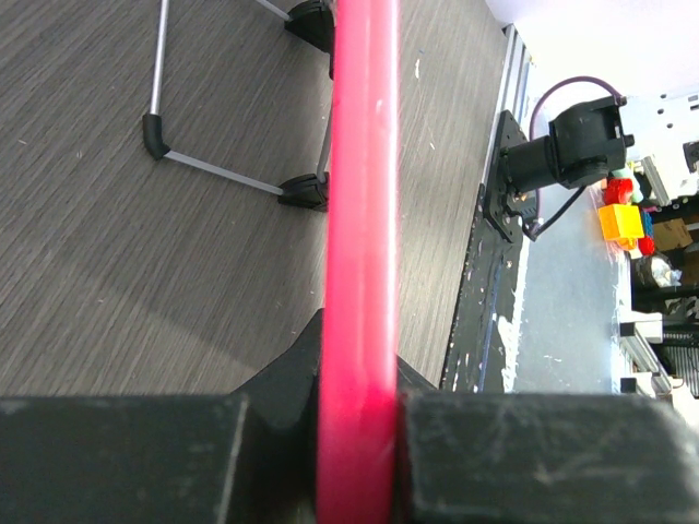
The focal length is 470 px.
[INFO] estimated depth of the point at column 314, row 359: 10.0 cm.
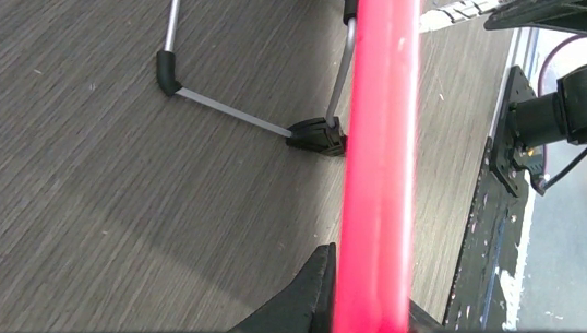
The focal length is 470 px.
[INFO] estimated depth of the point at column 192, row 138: 29.6 cm.
